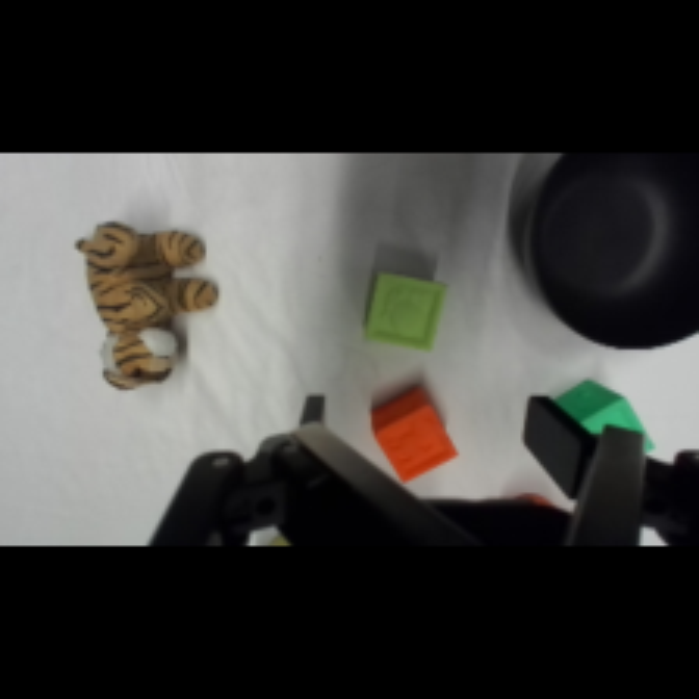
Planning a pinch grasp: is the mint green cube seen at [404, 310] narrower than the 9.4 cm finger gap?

Yep.

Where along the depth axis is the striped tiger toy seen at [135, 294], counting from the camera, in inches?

11.1 in.

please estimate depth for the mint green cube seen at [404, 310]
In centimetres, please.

30.2 cm.

